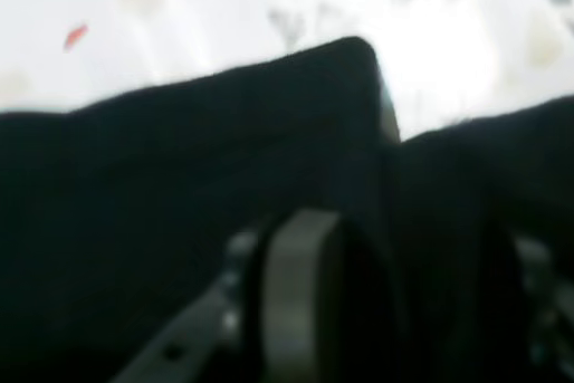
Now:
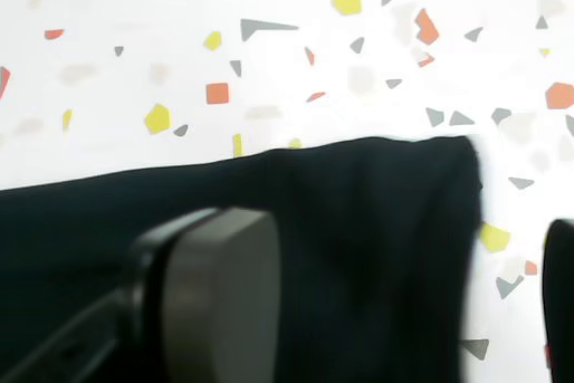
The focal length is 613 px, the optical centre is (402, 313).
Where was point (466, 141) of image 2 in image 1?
[358, 60]
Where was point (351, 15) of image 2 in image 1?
out of view
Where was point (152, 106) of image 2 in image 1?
out of view
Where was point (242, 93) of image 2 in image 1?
out of view
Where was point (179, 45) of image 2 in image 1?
out of view
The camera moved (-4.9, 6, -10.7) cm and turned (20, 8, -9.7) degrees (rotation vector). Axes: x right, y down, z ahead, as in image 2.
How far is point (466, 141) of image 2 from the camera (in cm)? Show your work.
In image 1: (358, 60)
Lens distortion: small
Without the rotation = (358, 60) rotated by (-20, -8, 9.7) degrees = (300, 274)
Parallax in x = 300 - 466 = -166 px
Pixels from centre = 300 - 402 = -102 px
Depth = (focal length · move right - pixels from centre · move ahead) / parallax = (613 · (-4.9) - (-102) · (-10.7)) / (-166) = (-3003.7 - 1091.4) / (-166) = -4095.1 / (-166) = 24.7 cm
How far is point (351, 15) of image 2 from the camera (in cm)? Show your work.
In image 1: out of view, so can't triangulate
Depth ≈ 25.4 cm
